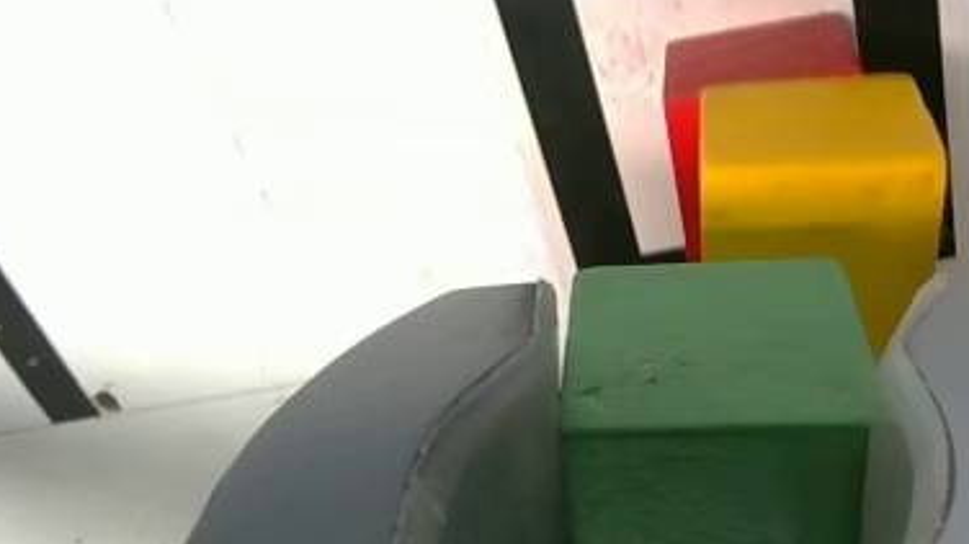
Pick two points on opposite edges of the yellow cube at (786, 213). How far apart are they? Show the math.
Actual size ≈ 3.9 cm
Edge pixels: (702, 213), (941, 213)
Size in the image = 941 − 702 = 239 px
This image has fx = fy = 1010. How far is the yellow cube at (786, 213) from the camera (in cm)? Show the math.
Depth = focal length × actual size ÷ size in the image = 1010 × 3.9 ÷ 239 = 16.5 cm
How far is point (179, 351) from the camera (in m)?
0.31
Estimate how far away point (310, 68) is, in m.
0.25
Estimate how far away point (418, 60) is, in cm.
24.6
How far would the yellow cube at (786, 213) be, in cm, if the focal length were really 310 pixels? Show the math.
Depth = focal length × actual size ÷ size in the image = 310 × 3.9 ÷ 239 = 5.1 cm
